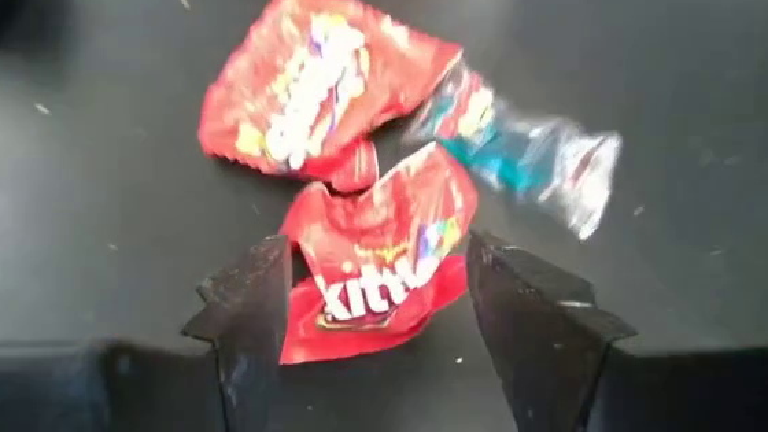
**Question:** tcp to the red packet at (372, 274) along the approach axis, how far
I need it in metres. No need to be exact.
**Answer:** approx. 0.02 metres

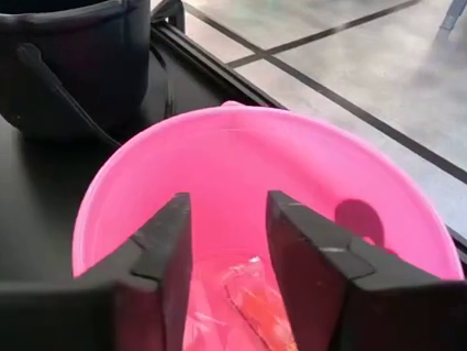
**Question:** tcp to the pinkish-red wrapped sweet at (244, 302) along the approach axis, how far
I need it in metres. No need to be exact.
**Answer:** approx. 0.08 metres

